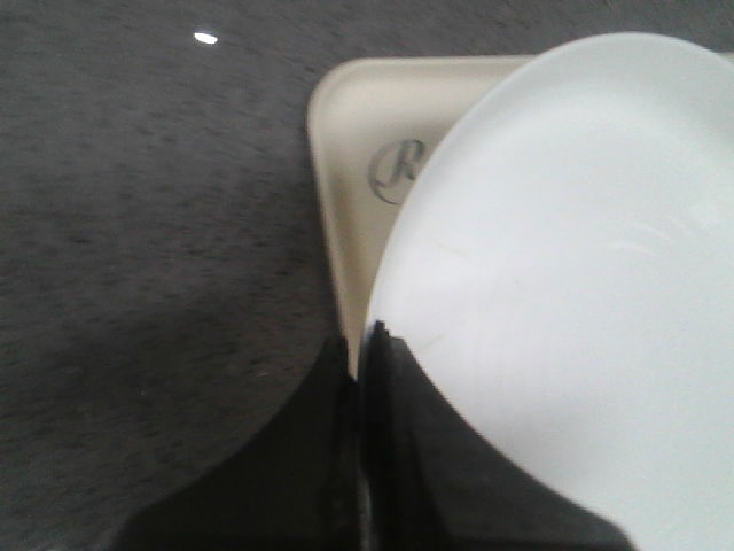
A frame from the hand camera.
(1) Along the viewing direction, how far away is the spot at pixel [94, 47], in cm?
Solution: 24
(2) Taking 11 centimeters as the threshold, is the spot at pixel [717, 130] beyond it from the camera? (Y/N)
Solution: Y
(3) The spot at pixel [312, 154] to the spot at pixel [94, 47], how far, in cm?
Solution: 10
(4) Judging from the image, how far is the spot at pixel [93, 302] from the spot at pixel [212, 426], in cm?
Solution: 6
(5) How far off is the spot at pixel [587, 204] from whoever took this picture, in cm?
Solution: 17
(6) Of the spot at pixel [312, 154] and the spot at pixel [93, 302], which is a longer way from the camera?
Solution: spot at pixel [312, 154]
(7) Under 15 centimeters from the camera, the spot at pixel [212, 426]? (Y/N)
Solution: N
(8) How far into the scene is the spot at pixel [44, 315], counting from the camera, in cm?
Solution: 20
